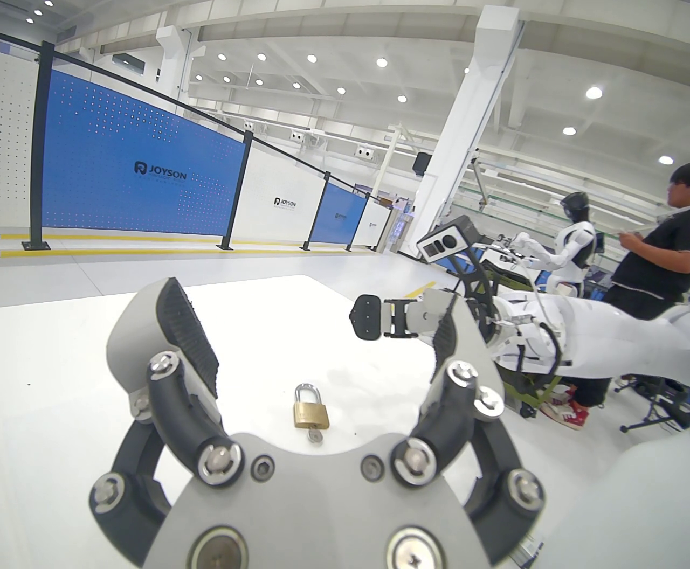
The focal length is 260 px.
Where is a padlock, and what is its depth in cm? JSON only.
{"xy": [310, 415], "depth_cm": 33.0}
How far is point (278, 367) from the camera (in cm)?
41.6
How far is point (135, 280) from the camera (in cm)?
155.0
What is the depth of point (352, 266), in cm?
378.2
